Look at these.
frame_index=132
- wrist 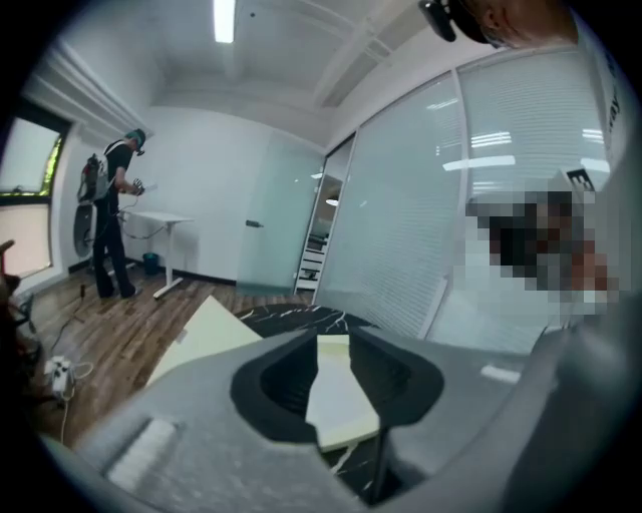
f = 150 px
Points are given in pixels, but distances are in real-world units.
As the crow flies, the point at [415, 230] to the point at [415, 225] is 2.5 cm.
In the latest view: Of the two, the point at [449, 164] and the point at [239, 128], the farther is the point at [239, 128].
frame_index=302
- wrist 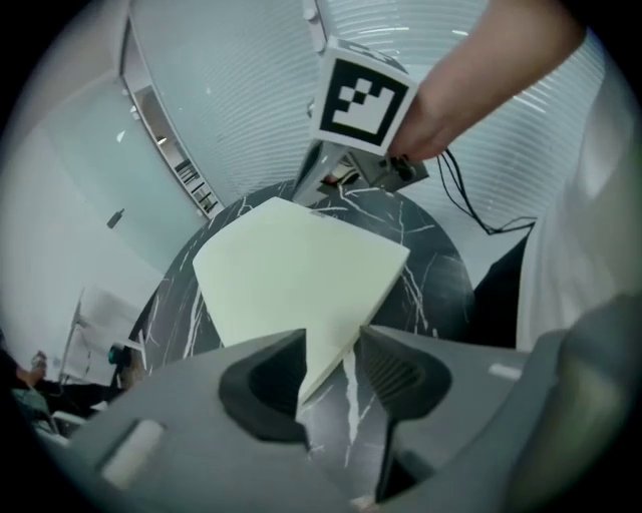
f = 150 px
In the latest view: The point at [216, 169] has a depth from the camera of 71.5 cm.
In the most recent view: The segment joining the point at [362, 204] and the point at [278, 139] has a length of 39.9 cm.
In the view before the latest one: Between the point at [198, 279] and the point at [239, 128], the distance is 211.0 cm.
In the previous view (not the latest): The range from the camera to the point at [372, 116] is 109.1 cm.
